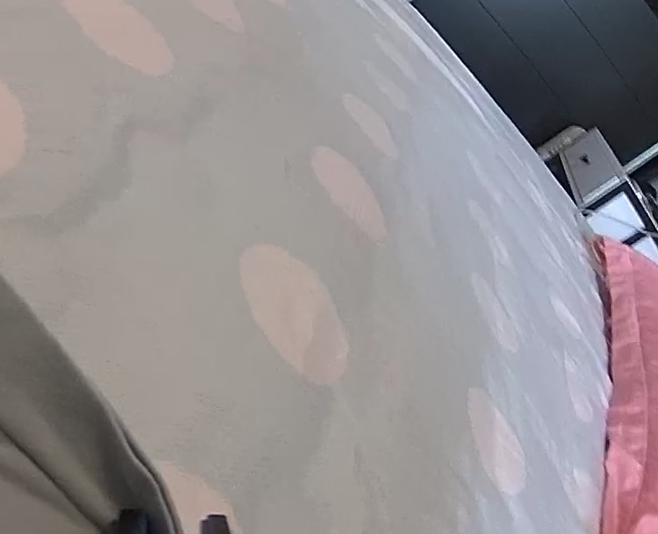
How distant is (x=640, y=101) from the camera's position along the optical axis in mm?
2107

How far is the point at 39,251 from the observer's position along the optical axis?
21.1 centimetres

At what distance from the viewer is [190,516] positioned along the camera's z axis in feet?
0.65

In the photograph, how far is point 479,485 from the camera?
36.7 cm

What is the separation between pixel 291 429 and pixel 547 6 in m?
2.17

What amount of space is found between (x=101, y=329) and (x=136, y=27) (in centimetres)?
22.1

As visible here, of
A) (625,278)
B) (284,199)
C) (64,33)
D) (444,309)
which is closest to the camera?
(64,33)

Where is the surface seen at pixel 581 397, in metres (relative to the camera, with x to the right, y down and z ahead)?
(0.269, 0.124, 0.649)

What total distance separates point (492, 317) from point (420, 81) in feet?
1.39

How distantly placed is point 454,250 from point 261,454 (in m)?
0.35

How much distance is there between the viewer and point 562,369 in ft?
2.08

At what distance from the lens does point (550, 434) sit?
1.670 ft

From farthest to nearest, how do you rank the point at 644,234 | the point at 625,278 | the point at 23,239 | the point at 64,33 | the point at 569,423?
the point at 644,234 > the point at 625,278 > the point at 569,423 > the point at 64,33 > the point at 23,239

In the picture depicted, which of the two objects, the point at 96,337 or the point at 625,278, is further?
the point at 625,278

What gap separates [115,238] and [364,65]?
49.8 cm

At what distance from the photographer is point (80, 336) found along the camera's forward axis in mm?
204

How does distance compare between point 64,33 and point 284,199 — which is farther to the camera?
point 284,199

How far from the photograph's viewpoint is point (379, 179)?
504mm

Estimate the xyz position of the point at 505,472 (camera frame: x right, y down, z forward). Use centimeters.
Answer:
(11.9, 12.6, 40.4)

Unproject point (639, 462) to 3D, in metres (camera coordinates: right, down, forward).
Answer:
(0.340, 0.187, 0.629)

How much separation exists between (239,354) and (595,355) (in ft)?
2.18

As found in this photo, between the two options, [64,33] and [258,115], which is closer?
[64,33]

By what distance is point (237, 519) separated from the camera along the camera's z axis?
213 millimetres
